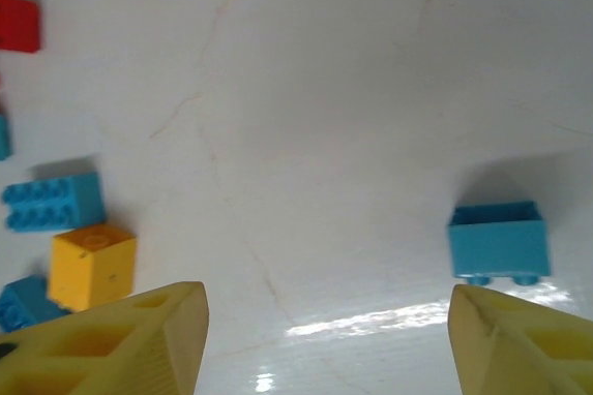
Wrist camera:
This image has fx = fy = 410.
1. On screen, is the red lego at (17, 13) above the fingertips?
yep
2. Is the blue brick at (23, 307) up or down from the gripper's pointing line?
down
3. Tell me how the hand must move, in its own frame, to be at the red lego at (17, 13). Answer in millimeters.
left by 187mm / up by 41mm / forward by 183mm
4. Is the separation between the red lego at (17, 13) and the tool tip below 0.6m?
yep
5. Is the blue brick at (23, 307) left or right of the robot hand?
left
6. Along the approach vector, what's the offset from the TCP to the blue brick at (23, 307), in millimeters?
116mm
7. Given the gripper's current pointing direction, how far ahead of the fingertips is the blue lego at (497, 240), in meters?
0.041m
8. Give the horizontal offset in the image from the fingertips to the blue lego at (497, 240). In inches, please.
right by 2.2in
